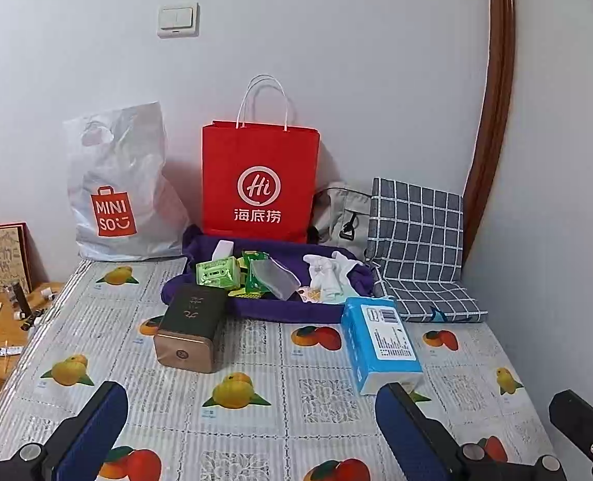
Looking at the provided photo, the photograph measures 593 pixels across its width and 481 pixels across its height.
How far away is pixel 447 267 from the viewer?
27.58 inches

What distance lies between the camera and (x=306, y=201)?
66.4 cm

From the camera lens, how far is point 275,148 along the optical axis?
0.603 meters

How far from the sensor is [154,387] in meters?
0.358

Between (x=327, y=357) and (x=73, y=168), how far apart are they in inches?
22.55

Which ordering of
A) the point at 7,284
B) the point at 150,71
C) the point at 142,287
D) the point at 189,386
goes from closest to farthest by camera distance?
the point at 189,386 < the point at 142,287 < the point at 150,71 < the point at 7,284

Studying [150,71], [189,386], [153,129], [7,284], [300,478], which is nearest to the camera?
[300,478]

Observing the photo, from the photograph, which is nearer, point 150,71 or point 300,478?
point 300,478

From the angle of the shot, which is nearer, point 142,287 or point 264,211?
point 142,287

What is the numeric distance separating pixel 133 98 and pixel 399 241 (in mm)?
669

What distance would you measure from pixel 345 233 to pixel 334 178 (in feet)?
0.517

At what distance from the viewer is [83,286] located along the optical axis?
505mm

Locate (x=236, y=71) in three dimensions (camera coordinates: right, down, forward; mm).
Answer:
(-118, -385, 631)

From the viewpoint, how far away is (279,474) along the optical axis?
0.283 meters

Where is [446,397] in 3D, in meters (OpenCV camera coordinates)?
(0.246, 0.230, 0.414)

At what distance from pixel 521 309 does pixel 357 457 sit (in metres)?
0.593

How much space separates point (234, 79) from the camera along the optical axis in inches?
25.12

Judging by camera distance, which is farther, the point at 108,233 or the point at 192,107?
the point at 192,107

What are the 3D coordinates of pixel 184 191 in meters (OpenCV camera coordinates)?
(-0.266, -0.125, 0.734)

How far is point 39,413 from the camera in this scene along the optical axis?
263 mm

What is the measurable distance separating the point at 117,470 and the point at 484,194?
1004 mm

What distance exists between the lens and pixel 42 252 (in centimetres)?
71.7

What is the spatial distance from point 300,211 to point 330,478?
507mm
